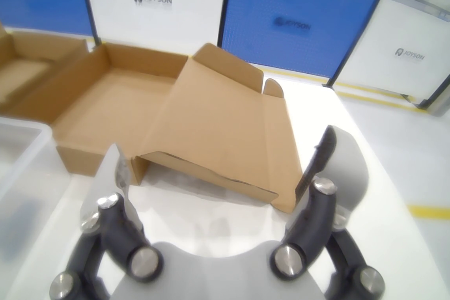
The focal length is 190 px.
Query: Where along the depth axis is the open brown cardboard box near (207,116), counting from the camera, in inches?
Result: About 13.8 inches
